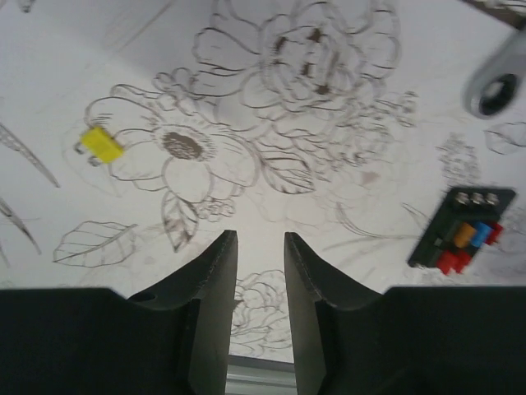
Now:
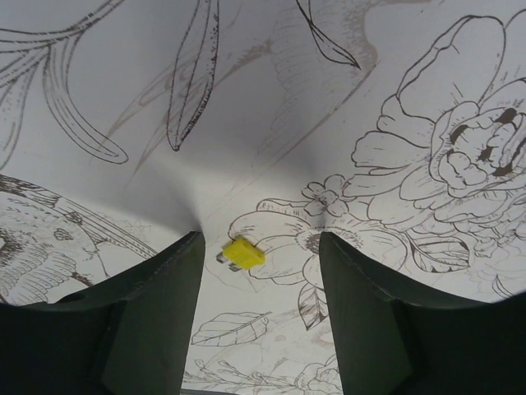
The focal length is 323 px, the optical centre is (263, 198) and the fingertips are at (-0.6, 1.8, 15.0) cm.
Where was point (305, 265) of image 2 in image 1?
[165, 169]
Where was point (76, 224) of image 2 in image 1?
out of view
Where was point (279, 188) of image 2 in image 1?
[131, 74]
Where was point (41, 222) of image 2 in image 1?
out of view
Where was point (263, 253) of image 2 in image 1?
[122, 148]
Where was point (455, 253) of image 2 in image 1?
[299, 172]
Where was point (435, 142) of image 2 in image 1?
[263, 50]
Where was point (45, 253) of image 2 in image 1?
out of view
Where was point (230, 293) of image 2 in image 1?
[92, 195]
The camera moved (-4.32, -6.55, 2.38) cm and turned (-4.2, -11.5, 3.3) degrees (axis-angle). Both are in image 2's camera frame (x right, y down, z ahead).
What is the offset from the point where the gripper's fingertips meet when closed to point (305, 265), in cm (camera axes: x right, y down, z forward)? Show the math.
Same point in image 1: (165, 169)
Lens distortion: small
With the camera's turn undone = (165, 169) rotated by (4.2, 11.5, -3.3) degrees = (230, 150)
Parallax in y = 150 − 265 = -115 px
Pixels from centre = 150 − 198 = -48 px
Depth = (focal length × move down − pixels from centre × move ahead) ÷ parallax = (323 × (-6.55) − (-48) × 2.38) ÷ (-115) = (-2115.65 − (-114.24)) ÷ (-115) = -2001.41 ÷ (-115) = 17.4 cm
Right of the camera = (x − centre x) × depth ÷ focal length = (305 − 263) × 17.4 ÷ 323 = 2.3 cm
Down from the camera = (y − centre y) × depth ÷ focal length = (265 − 198) × 17.4 ÷ 323 = 3.6 cm
From the fingertips = (right, down, depth) − fingertips = (2.3, 3.6, 17.4) − (-0.6, 1.8, 15.0) = (2.9, 1.8, 2.4) cm
Between the fingers? no
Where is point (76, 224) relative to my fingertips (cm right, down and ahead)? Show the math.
Same point in image 1: out of view, so can't triangulate
Depth by eye ≈ 14.1 cm
Right of the camera = (x − centre x) × depth ÷ focal length = (76 − 263) × 14.1 ÷ 323 = -8.2 cm
Down from the camera = (y − centre y) × depth ÷ focal length = (224 − 198) × 14.1 ÷ 323 = 1.1 cm
From the fingertips = (right, down, depth) − fingertips = (-8.2, 1.1, 14.1) − (-0.6, 1.8, 15.0) = (-7.6, -0.7, -0.9) cm
Between the fingers? no
